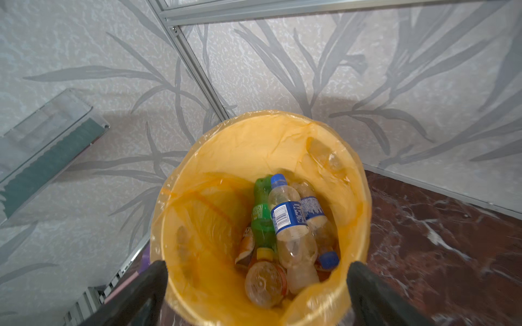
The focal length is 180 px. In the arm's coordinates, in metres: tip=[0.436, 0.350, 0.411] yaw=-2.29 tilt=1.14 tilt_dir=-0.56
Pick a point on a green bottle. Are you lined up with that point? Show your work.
Green bottle: at (263, 231)
Going straight down, the gripper lands at: (315, 302)
Offset right in the image: about -0.067 m
Offset up in the image: about 0.099 m
Image right, in the arm's axes = (cos(yaw), sin(yaw)) = (cos(-2.29), sin(-2.29)) = (-0.659, -0.752)
Image up, in the arm's axes = (-sin(yaw), cos(yaw)) = (0.752, -0.659)
Move = offset right * image right + offset up * image up = -0.067 * (-0.659, -0.752) + 0.099 * (0.752, -0.659) = (0.119, -0.015) m
New position = tip + move = (0.436, 0.350) + (0.119, -0.015) = (0.555, 0.335) m
Length of the move = sqrt(0.119^2 + (-0.015)^2) = 0.120 m
Lined up (within 0.02 m)? 0.120 >= 0.02, so no
